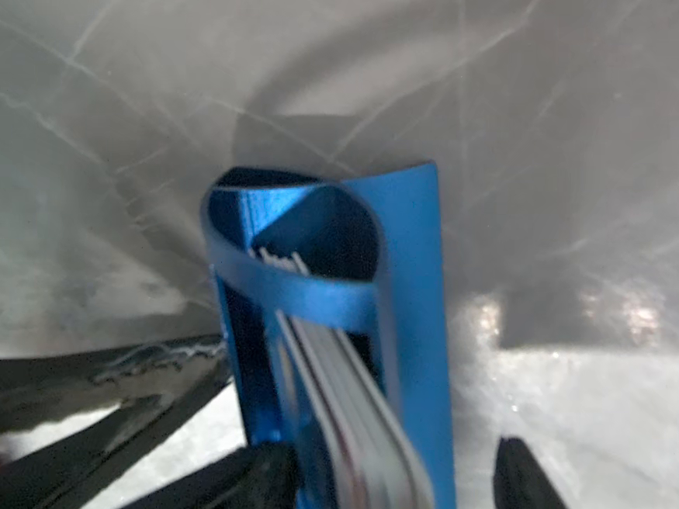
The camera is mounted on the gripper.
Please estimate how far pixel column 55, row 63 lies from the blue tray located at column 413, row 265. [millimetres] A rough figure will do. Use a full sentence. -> The straight-line distance between pixel column 55, row 63 and the blue tray located at column 413, row 265 is 89 mm.
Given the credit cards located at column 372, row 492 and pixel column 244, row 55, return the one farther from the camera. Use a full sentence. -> When the credit cards located at column 372, row 492 and pixel column 244, row 55 are compared by camera distance, the farther is pixel column 244, row 55.
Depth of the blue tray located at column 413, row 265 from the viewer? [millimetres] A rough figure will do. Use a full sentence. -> The blue tray located at column 413, row 265 is at a depth of 108 mm.
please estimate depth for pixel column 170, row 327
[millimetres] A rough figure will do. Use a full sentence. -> Judging by eye, pixel column 170, row 327 is 140 mm from the camera.
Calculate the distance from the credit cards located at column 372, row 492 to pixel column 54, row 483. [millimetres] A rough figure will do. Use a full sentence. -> Pixel column 54, row 483 lies at a distance from the credit cards located at column 372, row 492 of about 77 mm.
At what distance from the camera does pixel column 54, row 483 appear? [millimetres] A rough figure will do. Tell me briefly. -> Pixel column 54, row 483 is at a depth of 118 mm.
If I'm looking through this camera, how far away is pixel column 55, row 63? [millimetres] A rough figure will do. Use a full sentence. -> The photo places pixel column 55, row 63 at a depth of 117 mm.
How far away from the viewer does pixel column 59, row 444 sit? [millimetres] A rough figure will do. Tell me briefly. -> Pixel column 59, row 444 sits 121 mm from the camera.
